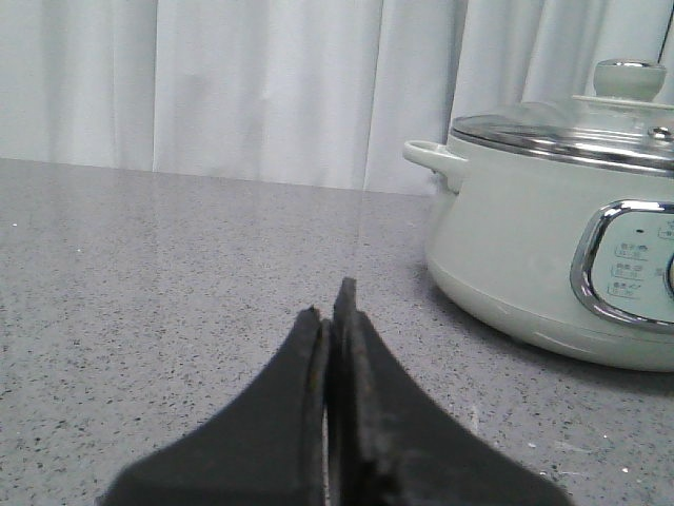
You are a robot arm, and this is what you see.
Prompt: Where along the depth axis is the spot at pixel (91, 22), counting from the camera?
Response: 70.9cm.

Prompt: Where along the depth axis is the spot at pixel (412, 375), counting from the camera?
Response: 30.7cm.

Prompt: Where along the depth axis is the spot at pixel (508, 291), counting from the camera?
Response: 33.1cm.

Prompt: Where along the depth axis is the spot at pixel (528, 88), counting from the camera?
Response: 74.7cm.

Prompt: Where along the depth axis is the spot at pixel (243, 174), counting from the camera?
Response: 78.6cm.

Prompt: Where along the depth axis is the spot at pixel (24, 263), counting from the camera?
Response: 42.1cm.

